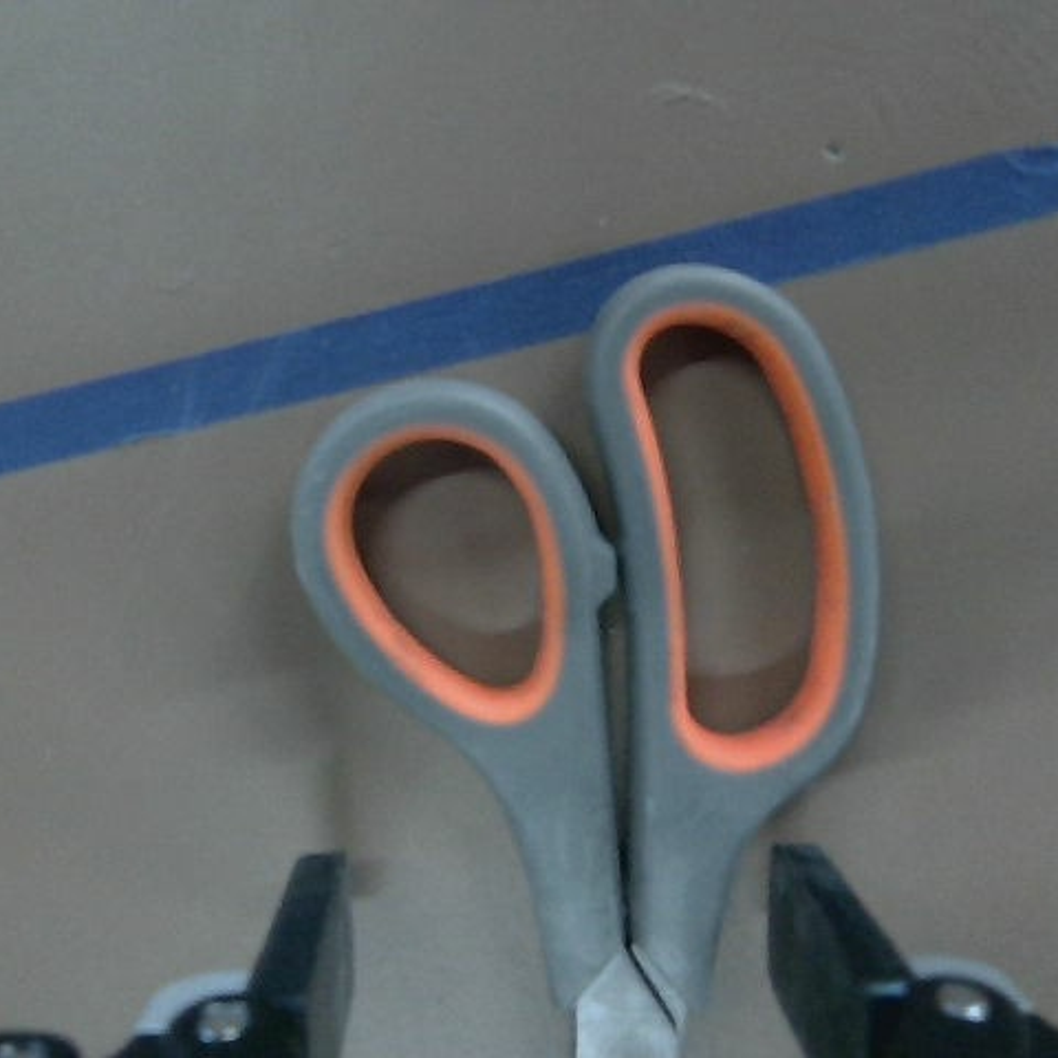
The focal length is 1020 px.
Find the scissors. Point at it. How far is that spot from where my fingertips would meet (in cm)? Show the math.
Where the fingertips would meet: at (556, 901), depth: about 16.0 cm
Scissors: at (631, 942), depth: about 15.1 cm
Forward = object depth - fingertip depth = 15.1 - 16.0 = -0.9 cm
Right of the fingertips: about 1.0 cm
Down from the fingertips: about 0.3 cm
Straight-line distance = sqrt(forward^2 + right^2 + down^2) = sqrt((-0.9)^2 + 1.0^2 + 0.3^2) = 1.4 cm
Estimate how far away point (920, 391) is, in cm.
14.3
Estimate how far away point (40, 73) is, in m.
0.141
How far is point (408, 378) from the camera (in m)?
0.145
